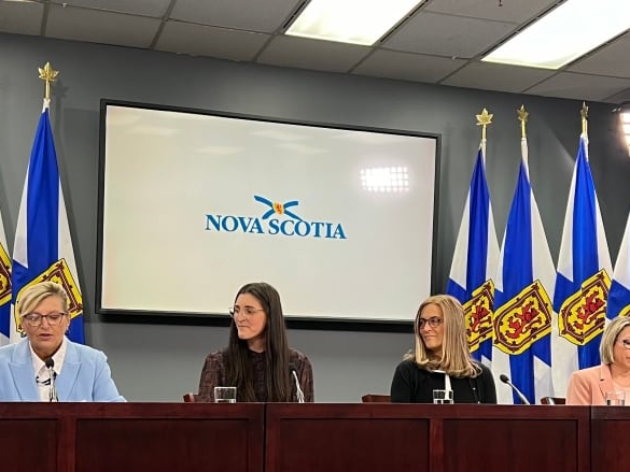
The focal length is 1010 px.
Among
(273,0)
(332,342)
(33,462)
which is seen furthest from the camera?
(332,342)

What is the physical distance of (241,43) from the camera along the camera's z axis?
5.44 meters

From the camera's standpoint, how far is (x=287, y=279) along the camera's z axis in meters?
5.63

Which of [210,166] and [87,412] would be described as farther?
[210,166]

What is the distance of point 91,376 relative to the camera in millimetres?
3666

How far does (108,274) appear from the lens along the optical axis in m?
5.28

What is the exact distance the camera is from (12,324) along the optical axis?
16.3 feet

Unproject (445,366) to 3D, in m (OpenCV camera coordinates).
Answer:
(0.53, 0.53, 4.15)

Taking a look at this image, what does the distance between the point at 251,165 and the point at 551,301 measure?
1.96 meters

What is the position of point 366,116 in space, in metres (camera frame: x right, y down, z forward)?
(0.31, -0.71, 6.01)

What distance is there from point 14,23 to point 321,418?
3.24m

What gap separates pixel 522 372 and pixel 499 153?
4.48 feet

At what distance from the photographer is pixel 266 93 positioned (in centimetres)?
581

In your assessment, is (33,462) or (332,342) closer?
(33,462)

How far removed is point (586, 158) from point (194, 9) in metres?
2.59

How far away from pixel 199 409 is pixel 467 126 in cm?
388

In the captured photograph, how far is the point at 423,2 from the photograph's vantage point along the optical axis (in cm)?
484

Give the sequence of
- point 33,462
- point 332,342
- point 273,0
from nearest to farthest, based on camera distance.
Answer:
point 33,462 < point 273,0 < point 332,342

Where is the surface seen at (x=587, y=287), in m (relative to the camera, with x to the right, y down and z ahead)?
(1.61, 0.30, 5.99)

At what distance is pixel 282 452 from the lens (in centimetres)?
277

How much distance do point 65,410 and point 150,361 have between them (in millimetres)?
2842

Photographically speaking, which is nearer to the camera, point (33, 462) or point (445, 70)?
point (33, 462)

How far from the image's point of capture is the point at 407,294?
5.87m
